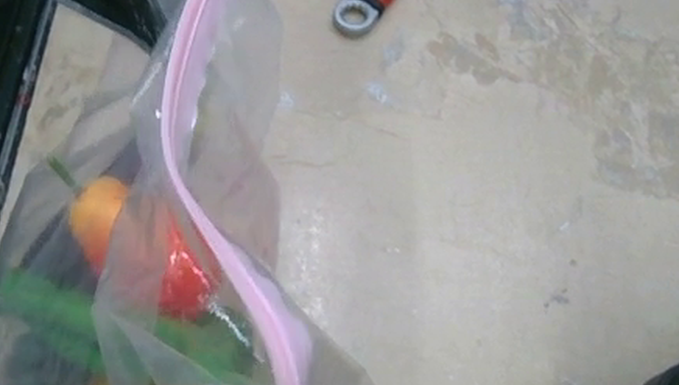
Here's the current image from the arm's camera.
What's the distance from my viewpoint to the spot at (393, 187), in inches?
Roughly 18.5 inches.

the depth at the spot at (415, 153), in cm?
Roughly 48.5 centimetres.

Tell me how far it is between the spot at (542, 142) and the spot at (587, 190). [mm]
Roughly 47 millimetres.

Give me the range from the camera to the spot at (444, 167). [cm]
Roughly 48.2 centimetres.

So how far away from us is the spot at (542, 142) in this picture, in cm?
Roughly 49.9 centimetres.

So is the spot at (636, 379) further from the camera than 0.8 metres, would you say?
No.

